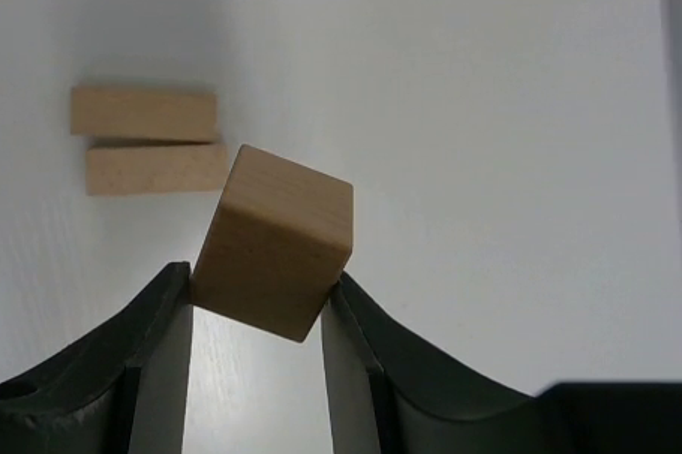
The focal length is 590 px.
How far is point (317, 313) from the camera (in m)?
0.139
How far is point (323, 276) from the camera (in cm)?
13.2
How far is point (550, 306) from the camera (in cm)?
37.3
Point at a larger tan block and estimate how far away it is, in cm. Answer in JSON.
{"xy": [278, 247], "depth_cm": 13.0}
